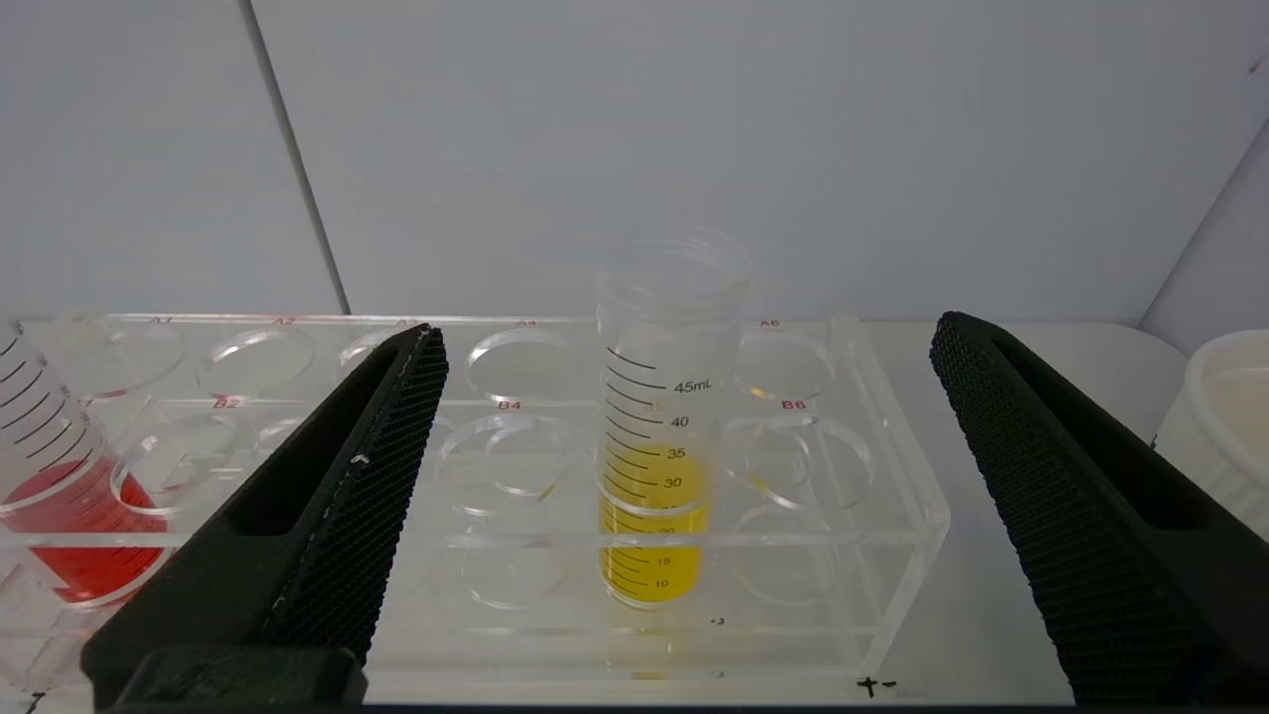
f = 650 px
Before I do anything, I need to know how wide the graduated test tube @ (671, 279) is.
2.6 centimeters

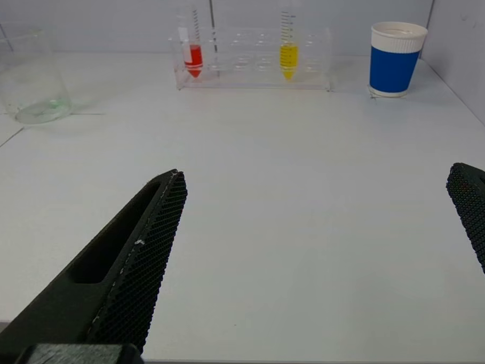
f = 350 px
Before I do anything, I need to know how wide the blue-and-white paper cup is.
6.3 centimeters

